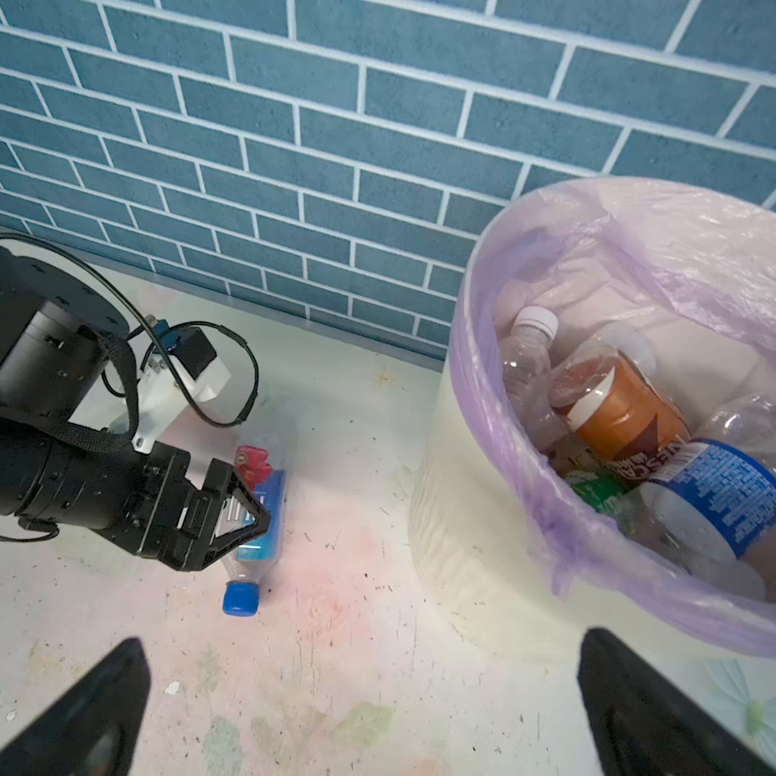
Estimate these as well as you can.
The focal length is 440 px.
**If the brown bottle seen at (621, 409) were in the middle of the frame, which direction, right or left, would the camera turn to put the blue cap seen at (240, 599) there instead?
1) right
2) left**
2

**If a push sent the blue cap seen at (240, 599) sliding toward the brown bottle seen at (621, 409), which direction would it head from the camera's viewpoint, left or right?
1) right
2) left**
1

